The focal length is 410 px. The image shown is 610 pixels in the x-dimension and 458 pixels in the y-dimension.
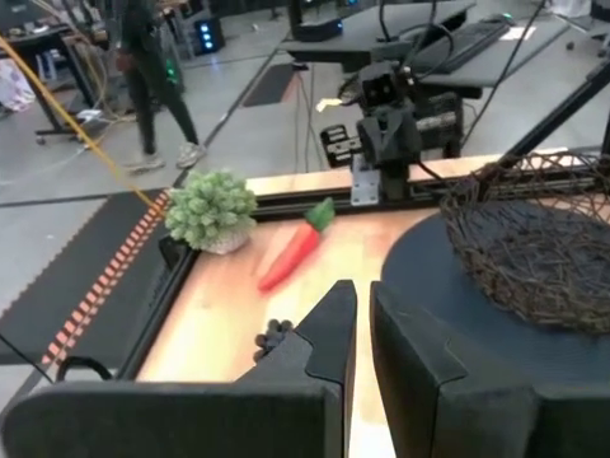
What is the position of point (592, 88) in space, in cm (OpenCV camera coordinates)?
(43.5, -21.2, 59.9)

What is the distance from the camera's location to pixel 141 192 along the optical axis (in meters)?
3.053

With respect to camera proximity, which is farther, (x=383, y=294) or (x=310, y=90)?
(x=310, y=90)

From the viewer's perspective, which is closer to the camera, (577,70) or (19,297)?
(19,297)

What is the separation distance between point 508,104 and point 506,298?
312.5 cm

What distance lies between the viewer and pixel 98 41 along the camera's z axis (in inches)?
173.82

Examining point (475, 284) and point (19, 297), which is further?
point (19, 297)

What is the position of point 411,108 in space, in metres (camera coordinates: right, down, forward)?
(0.134, -0.151, 0.514)

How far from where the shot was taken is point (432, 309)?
1.797 feet

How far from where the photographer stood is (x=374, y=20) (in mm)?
1501

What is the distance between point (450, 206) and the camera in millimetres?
569

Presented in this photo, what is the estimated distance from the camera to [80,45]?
4256 mm

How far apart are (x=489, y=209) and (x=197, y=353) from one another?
496mm

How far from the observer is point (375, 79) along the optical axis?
529 mm

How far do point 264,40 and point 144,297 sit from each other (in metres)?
5.066

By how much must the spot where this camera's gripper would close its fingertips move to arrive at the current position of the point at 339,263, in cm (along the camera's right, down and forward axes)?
(4.3, 3.7, 56.0)

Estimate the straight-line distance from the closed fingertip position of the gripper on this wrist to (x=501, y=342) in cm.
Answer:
45.4

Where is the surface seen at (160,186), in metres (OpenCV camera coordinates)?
(-1.059, -0.313, 3.076)

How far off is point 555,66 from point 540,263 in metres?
3.858

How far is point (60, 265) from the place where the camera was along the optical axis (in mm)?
2419

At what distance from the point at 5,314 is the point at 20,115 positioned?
170.74 inches

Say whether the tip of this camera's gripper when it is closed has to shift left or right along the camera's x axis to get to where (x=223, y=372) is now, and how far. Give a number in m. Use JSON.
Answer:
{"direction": "left", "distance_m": 0.121}

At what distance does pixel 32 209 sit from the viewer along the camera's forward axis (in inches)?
124.88

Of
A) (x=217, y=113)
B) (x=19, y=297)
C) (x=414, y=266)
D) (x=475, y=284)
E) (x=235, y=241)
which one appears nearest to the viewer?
(x=475, y=284)

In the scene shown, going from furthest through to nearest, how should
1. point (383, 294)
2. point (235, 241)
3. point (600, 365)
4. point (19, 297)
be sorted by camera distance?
point (19, 297) → point (235, 241) → point (600, 365) → point (383, 294)

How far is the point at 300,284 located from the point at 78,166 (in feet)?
12.212

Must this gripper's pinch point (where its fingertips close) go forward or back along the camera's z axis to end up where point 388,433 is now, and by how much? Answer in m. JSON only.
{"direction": "forward", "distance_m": 0.320}
